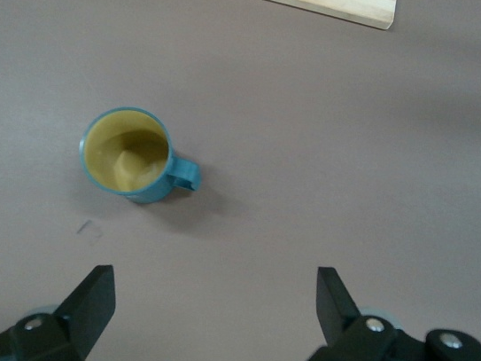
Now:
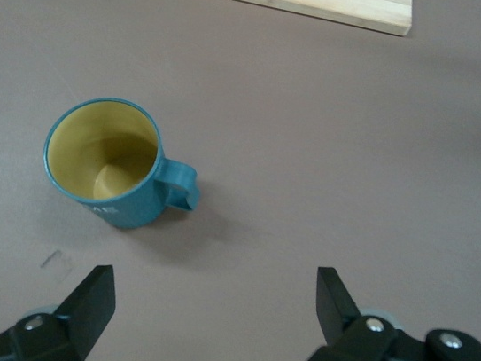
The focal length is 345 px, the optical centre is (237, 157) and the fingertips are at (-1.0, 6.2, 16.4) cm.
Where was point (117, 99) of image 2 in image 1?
[132, 108]
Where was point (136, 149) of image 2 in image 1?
[148, 139]
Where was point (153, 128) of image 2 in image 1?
[164, 130]
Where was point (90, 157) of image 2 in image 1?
[111, 147]
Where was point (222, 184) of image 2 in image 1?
[220, 166]
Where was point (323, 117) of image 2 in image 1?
[311, 107]
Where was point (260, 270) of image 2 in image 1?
[253, 238]
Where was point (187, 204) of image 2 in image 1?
[191, 187]
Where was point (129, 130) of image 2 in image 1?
[143, 127]
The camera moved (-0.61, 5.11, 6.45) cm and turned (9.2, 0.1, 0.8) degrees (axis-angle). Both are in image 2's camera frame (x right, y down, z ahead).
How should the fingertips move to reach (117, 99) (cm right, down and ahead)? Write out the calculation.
Same point in image 1: (132, 108)
Lens distortion: small
With the camera's turn undone = (132, 108) rotated by (-9.2, -0.1, -0.8) degrees = (132, 165)
Parallax in y = 165 - 99 = 66 px
Pixels from centre = 165 - 157 = 8 px
Depth = (focal length · move down - pixels from centre · move ahead) / parallax = (345 · 5.11 - 8 · 6.45) / 66 = (1762.95 - 51.6) / 66 = 1711.35 / 66 = 25.9 cm
Right of the camera = (x - centre x) · depth / focal length = (117 - 237) · 25.9 / 345 = -9.0 cm
Down from the camera = (y - centre y) · depth / focal length = (99 - 157) · 25.9 / 345 = -4.4 cm
From the fingertips = (right, down, depth) - fingertips = (-9.0, -4.4, 25.9) - (-1.0, 6.2, 16.4) = (-8.0, -10.6, 9.5) cm
Would closing now pinch that exact spot? no
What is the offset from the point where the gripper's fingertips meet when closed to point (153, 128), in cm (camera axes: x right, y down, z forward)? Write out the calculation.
Same point in image 1: (164, 130)
Lens distortion: small
With the camera's turn undone = (164, 130) rotated by (-9.2, -0.1, -0.8) degrees = (163, 187)
Parallax in y = 187 - 128 = 59 px
Pixels from centre = 187 - 157 = 30 px
Depth = (focal length · move down - pixels from centre · move ahead) / parallax = (345 · 5.11 - 30 · 6.45) / 59 = (1762.95 - 193.5) / 59 = 1569.45 / 59 = 26.6 cm
Right of the camera = (x - centre x) · depth / focal length = (153 - 237) · 26.6 / 345 = -6.5 cm
Down from the camera = (y - centre y) · depth / focal length = (128 - 157) · 26.6 / 345 = -2.2 cm
From the fingertips = (right, down, depth) - fingertips = (-6.5, -2.2, 26.6) - (-1.0, 6.2, 16.4) = (-5.5, -8.4, 10.2) cm
Would closing now pinch that exact spot? no
